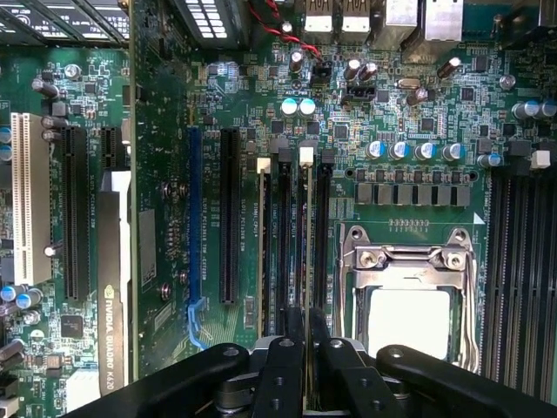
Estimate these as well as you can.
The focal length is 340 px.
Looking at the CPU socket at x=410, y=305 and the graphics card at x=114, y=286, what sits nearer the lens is the graphics card.
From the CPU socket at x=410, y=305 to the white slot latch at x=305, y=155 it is 9.6 centimeters.
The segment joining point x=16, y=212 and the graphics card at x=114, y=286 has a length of 9.5 centimeters.
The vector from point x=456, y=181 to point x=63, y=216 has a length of 20.7 centimeters.
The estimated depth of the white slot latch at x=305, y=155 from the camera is 16.2 centimeters.
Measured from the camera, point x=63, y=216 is 17.6 centimeters away.
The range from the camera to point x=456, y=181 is 18.2 centimeters.
